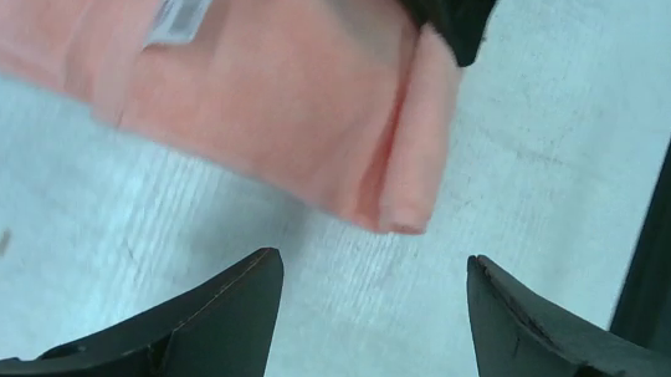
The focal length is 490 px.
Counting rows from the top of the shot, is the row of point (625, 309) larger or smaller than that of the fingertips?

The row number is larger for point (625, 309).

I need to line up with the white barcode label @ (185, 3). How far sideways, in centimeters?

Approximately 9.3 centimeters left.

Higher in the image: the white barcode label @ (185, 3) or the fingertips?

In the image, the white barcode label @ (185, 3) appears higher than the fingertips.

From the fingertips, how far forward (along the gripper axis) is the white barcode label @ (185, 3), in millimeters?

137 millimeters or so.

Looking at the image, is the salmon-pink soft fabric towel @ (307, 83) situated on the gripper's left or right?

It's left for the salmon-pink soft fabric towel @ (307, 83).

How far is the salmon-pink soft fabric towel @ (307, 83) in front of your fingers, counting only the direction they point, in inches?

About 4.7 inches.

